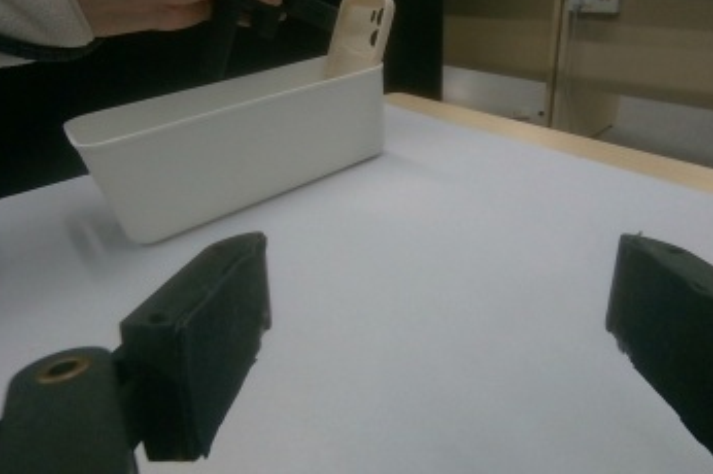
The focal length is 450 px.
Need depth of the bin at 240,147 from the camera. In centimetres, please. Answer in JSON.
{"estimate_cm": 38.0}
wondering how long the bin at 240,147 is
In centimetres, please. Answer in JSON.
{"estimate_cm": 25.8}
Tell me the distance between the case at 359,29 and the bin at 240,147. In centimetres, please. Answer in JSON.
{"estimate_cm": 19.2}
